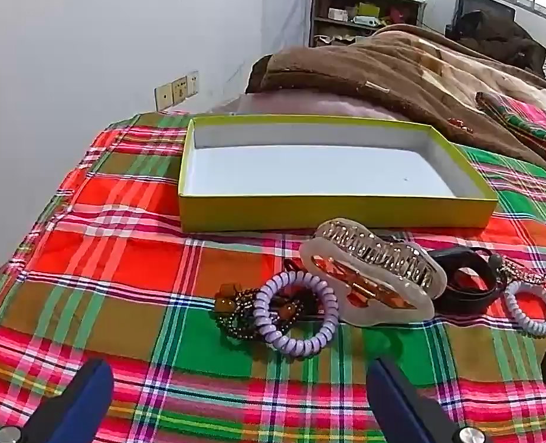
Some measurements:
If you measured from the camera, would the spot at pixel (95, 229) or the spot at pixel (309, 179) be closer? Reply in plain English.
I'd say the spot at pixel (95, 229).
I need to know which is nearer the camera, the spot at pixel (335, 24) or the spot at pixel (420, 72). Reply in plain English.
That's the spot at pixel (420, 72).
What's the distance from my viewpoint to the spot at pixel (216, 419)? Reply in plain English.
Roughly 6.4 inches.
